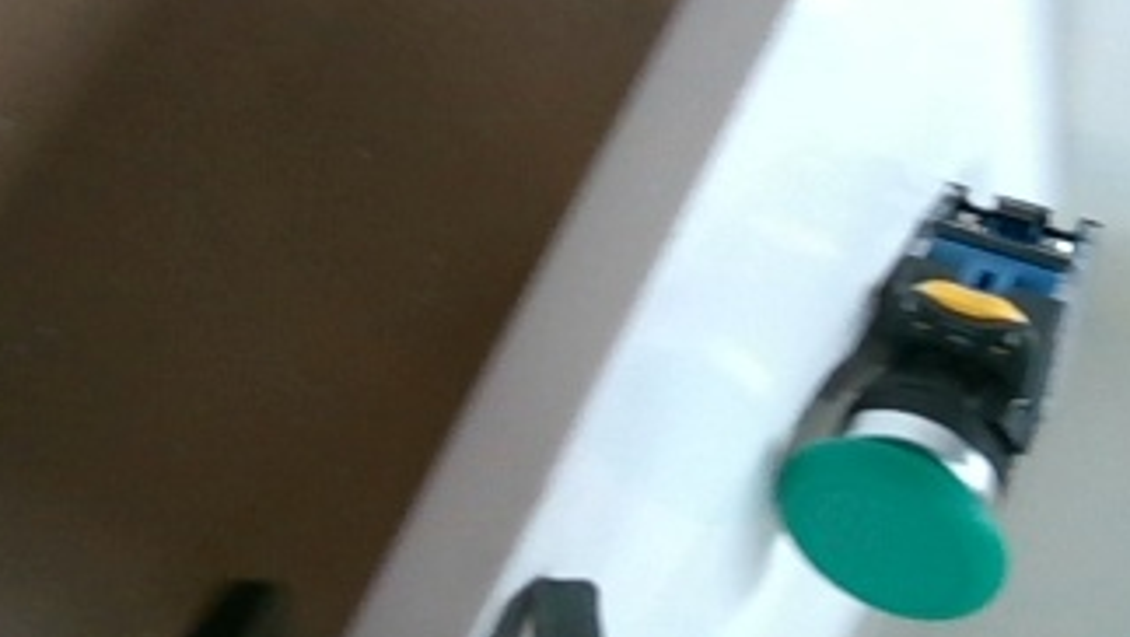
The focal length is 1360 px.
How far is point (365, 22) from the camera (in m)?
0.233
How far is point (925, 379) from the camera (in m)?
0.225
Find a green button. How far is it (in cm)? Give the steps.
Location: (879, 516)
Opposite edges: (801, 450), (982, 605)
Size in pixels = sqrt((982 - 801)^2 + (605 - 450)^2) = 238 px
Physical size: about 3.7 cm
Distance = focal length * physical size / size in pixels = 1360 * 3.7 / 238 = 21.1 cm
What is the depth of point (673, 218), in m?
0.132
